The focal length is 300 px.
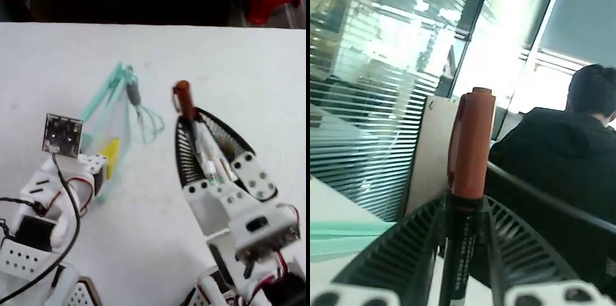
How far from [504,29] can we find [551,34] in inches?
19.08

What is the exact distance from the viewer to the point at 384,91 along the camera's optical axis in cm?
105.7

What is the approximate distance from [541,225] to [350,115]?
0.673 metres

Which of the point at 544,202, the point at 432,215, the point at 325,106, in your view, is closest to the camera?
the point at 432,215

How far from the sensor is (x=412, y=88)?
3.826 feet

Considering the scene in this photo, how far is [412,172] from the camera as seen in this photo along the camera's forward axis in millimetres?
1191

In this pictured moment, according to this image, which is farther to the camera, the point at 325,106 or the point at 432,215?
the point at 325,106

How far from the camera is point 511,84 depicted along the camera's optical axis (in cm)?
181.7

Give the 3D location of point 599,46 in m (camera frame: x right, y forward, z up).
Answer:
(0.802, 1.767, 0.627)

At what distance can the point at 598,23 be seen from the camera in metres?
1.741

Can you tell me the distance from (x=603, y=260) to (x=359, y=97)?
82.2 centimetres

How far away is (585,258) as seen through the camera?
65.2cm

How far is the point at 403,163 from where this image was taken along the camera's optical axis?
1253mm

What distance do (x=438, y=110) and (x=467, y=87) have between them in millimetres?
286

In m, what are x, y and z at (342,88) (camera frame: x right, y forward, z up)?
(-0.358, 0.930, 0.192)

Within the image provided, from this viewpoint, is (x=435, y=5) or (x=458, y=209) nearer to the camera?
(x=458, y=209)

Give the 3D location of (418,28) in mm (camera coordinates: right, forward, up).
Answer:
(-156, 1083, 437)

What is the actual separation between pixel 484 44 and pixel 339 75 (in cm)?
73.5

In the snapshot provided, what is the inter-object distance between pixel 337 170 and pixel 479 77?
0.792 meters

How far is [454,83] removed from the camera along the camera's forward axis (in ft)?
4.325

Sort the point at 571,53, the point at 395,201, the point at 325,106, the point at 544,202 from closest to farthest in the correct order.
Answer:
the point at 544,202 → the point at 325,106 → the point at 395,201 → the point at 571,53

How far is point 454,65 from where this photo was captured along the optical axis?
130.1 centimetres

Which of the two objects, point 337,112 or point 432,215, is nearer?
point 432,215
